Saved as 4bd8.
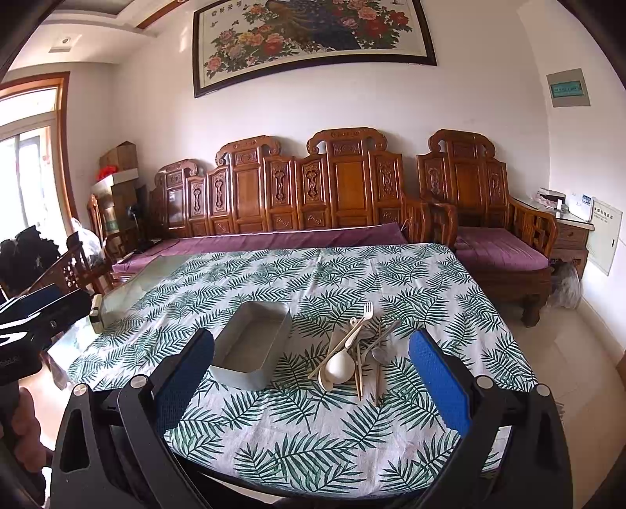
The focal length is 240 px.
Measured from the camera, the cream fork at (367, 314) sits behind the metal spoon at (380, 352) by 117 mm.
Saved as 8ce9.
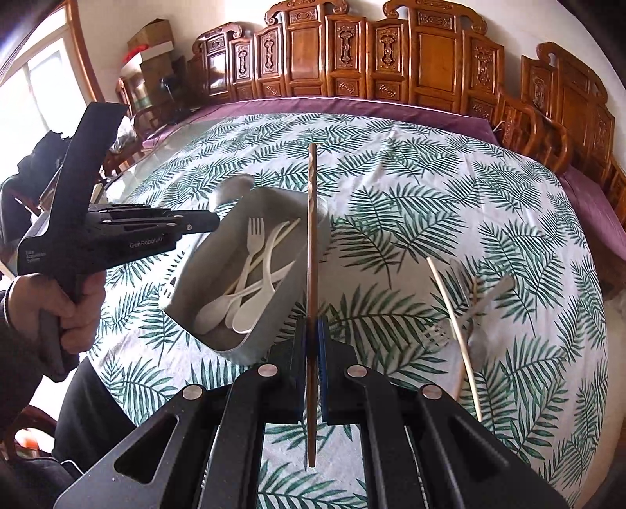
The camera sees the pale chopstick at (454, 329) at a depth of 219 mm.
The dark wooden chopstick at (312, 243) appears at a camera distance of 141 mm.
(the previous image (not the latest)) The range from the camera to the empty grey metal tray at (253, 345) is 489 mm.
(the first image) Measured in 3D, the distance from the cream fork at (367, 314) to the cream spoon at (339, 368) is 190 mm.
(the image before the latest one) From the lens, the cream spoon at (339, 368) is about 386 mm away.
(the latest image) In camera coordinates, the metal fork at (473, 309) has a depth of 226 mm.
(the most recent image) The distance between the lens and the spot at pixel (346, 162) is 423 mm.
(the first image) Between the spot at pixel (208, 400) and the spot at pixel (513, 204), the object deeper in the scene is the spot at pixel (513, 204).
